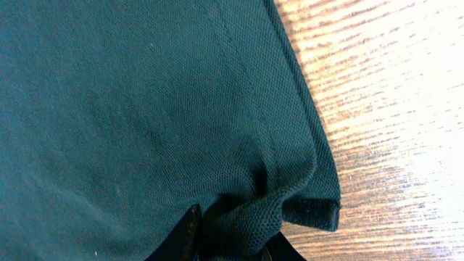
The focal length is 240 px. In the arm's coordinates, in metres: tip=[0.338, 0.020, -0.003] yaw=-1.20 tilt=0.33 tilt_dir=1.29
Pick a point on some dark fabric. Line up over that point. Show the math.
Dark fabric: pixel (160, 122)
Going straight down, the gripper lands at: (229, 216)
Error right in the picture ≈ -0.035 m
Error up in the picture ≈ 0.035 m
Picture right, in the arm's axes = (cos(yaw), sin(yaw)) = (cos(-1.20), sin(-1.20)) = (0.362, -0.932)
Picture up, in the arm's axes = (-sin(yaw), cos(yaw)) = (0.932, 0.362)
Move = error right × picture right + error up × picture up = -0.035 × (0.362, -0.932) + 0.035 × (0.932, 0.362) = (0.020, 0.045) m
Goal = tip + move = (0.338, 0.020) + (0.020, 0.045) = (0.358, 0.065) m
Distance to move = √(0.020² + 0.045²) = 0.049 m
Lined up to begin with (within 0.02 m)? 0.049 ≥ 0.02, so no
